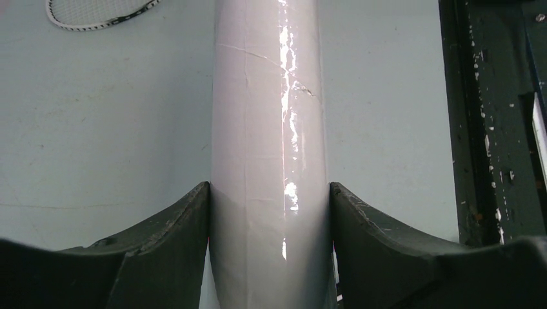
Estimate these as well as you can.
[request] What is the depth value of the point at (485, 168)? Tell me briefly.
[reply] Maybe 28.8 cm.
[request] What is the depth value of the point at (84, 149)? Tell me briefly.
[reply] Maybe 35.5 cm.
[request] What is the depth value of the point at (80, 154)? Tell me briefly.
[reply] Maybe 35.4 cm.
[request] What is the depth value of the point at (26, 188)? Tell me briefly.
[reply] Maybe 34.4 cm.
